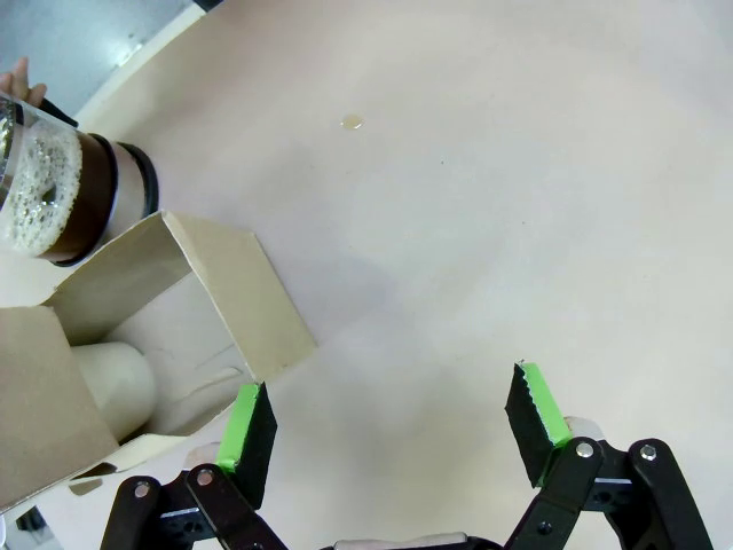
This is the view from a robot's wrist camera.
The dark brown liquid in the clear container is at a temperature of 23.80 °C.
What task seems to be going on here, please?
Possibly making or serving coffee, with a gripper near an open box
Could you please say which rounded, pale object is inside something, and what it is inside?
A white cylindrical object, inside the open box
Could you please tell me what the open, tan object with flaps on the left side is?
A cardboard box
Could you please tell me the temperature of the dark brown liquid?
23.80 °C
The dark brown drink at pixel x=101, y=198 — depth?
approx. 22.4 cm
